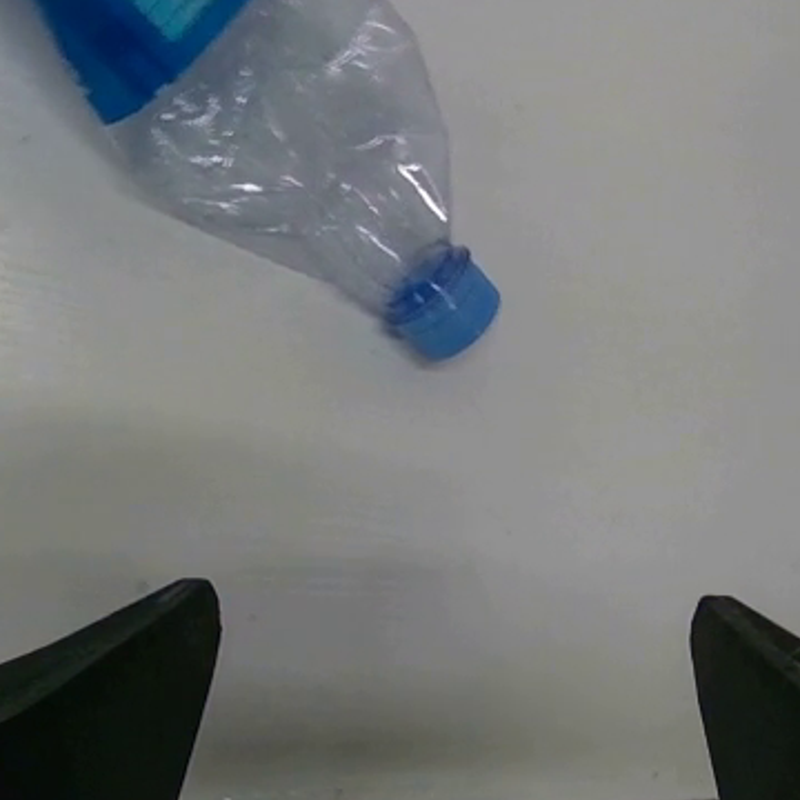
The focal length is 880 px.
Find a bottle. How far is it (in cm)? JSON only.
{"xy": [265, 98], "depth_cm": 21.6}
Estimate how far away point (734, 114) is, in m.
0.350
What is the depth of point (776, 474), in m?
0.387
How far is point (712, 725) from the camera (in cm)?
13.8
